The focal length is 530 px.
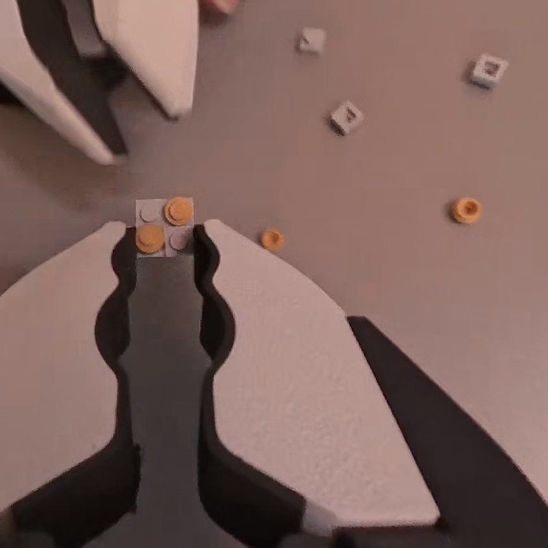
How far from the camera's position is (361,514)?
2.66 inches

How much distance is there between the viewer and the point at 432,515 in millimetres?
69

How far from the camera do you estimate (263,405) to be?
7.9cm

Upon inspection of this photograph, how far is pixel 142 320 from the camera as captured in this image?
186 millimetres

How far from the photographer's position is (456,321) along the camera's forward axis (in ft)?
0.592

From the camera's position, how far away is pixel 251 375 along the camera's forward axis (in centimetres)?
8.4

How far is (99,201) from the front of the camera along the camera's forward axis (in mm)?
196

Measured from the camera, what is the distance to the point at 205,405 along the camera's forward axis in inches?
3.08
